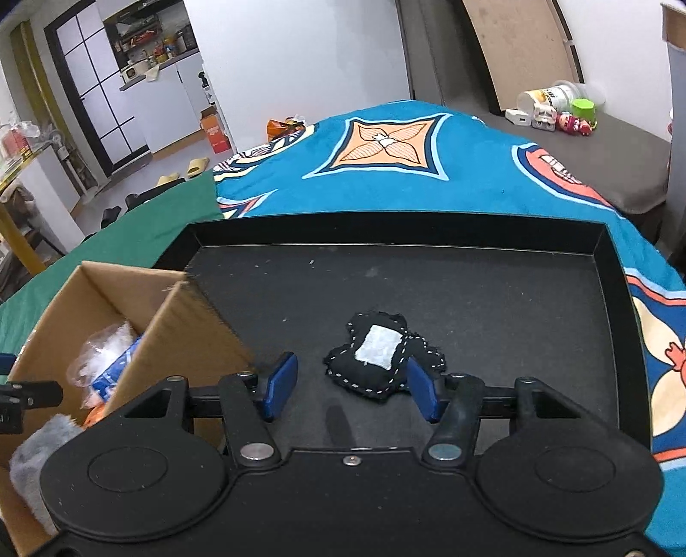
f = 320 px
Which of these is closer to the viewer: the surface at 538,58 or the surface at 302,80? the surface at 538,58
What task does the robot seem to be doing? The robot seems to be picking up or moving a soft black stitched item with its gripper.
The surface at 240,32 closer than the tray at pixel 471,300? no
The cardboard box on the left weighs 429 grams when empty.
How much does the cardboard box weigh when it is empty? The cardboard box weighs 429 grams when empty.
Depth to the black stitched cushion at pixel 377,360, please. 18.3 centimetres
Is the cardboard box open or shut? The cardboard box is open.
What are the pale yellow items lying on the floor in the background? They are slippers.
